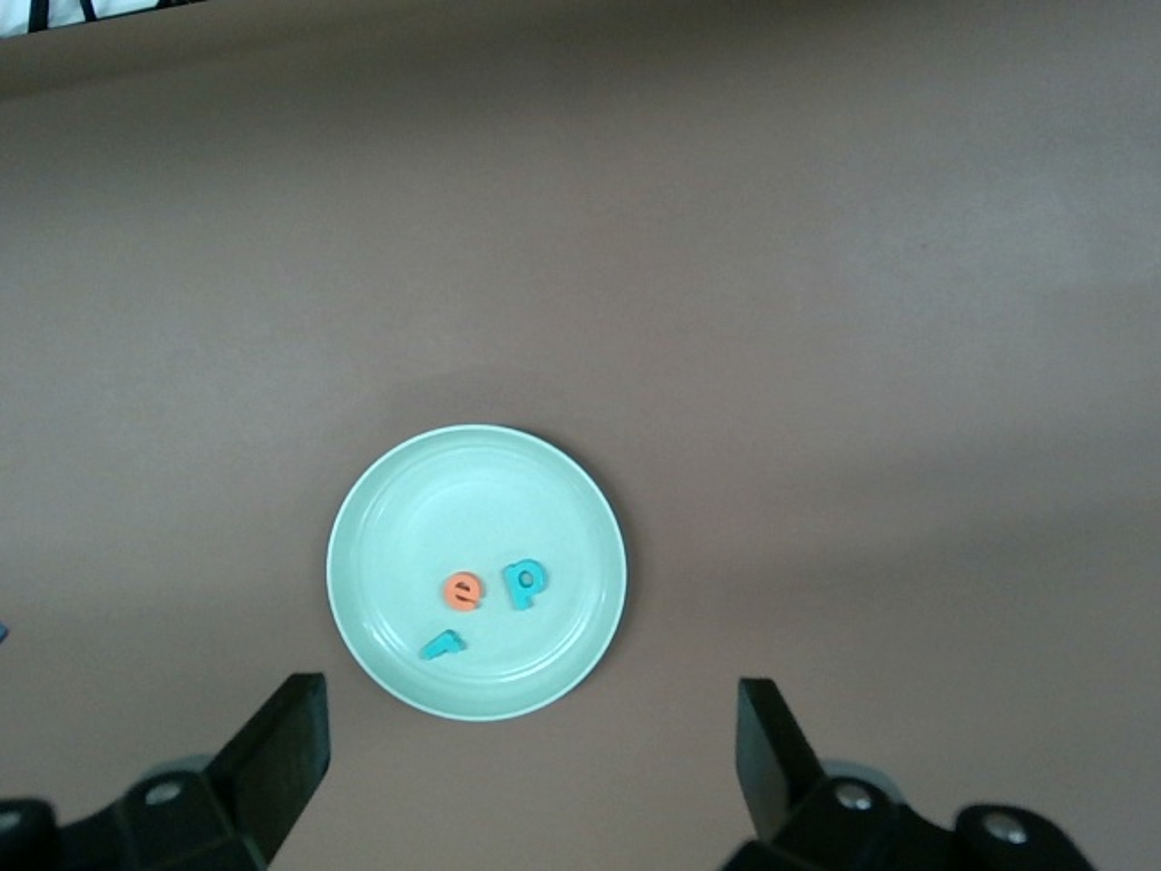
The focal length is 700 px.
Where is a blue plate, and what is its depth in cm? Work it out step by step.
Location: (481, 499)
Edges: (329, 572), (626, 572)
Apparent span = 626 − 329 = 297 px
Actual span ≈ 19.9 cm
Distance = focal length × actual span ÷ apparent span = 700 × 19.9 ÷ 297 = 46.9 cm
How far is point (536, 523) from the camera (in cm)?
48.0
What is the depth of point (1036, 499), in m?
0.476
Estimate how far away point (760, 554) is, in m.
0.484
